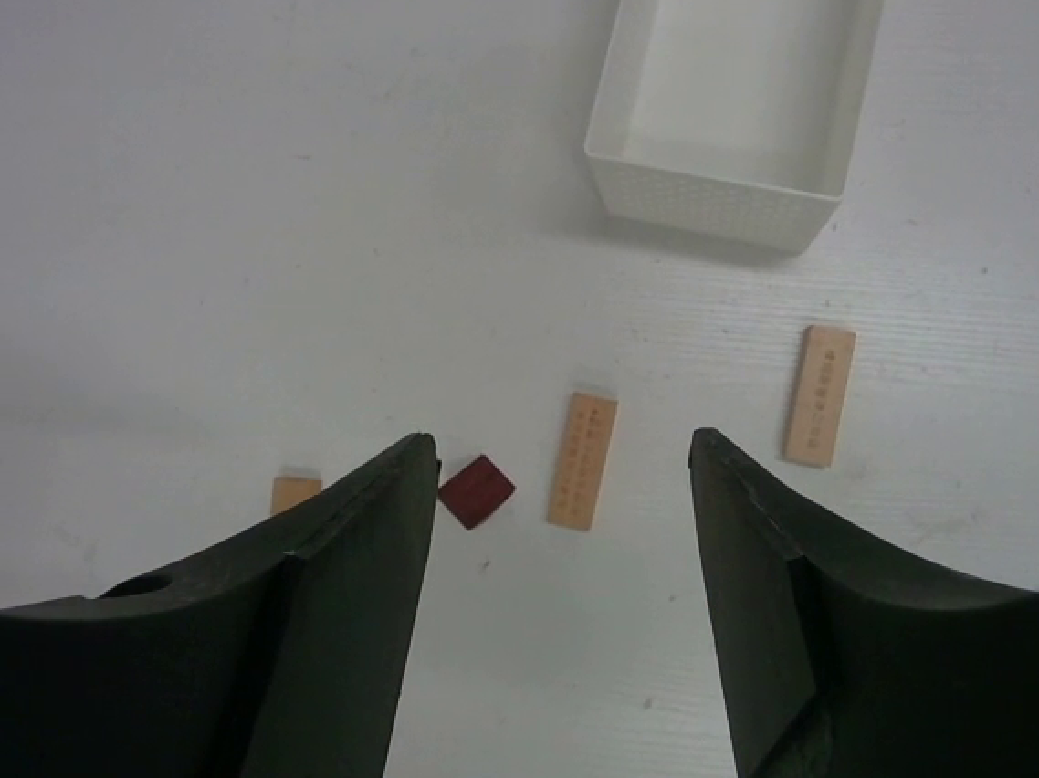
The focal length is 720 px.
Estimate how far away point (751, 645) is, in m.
0.095
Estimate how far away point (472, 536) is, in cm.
42.3
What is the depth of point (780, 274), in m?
0.415
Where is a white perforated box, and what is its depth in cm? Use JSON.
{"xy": [744, 33], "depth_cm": 43.1}
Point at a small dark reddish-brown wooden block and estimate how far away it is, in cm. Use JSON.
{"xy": [477, 490], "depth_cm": 41.3}
